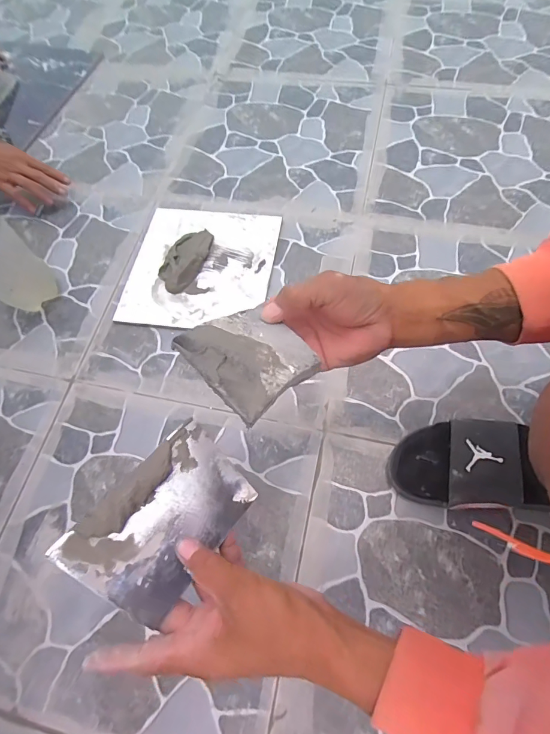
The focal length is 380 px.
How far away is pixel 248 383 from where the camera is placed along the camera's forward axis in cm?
26.1

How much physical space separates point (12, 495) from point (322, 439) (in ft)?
1.427

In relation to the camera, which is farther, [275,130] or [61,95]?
[61,95]

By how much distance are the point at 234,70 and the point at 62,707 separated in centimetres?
112.2

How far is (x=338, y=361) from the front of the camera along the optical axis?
0.333 meters

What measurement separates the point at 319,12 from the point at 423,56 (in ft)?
0.908

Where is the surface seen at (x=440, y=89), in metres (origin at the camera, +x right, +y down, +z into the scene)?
(0.341, -0.571, 0.791)

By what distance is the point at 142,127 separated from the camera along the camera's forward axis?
79.8 cm

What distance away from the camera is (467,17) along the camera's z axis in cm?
87.8

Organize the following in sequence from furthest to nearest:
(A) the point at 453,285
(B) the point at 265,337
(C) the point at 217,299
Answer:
(C) the point at 217,299
(A) the point at 453,285
(B) the point at 265,337

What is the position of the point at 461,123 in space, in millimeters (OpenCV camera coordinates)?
(365, -476, 751)

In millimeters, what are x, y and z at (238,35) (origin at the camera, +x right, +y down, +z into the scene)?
(-84, -770, 893)

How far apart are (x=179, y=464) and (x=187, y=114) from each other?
78.8 centimetres

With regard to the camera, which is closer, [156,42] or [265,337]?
[265,337]

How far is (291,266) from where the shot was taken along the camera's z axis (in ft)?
2.118

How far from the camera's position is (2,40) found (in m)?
0.942

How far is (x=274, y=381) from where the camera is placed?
10.33 inches

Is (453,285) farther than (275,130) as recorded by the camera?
No

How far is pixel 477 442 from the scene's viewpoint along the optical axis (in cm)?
45.1

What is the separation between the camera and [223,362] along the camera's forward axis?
0.270 metres

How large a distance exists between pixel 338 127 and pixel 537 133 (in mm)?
374

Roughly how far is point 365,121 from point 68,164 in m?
0.602

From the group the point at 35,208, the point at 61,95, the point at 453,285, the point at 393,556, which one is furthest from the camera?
the point at 61,95
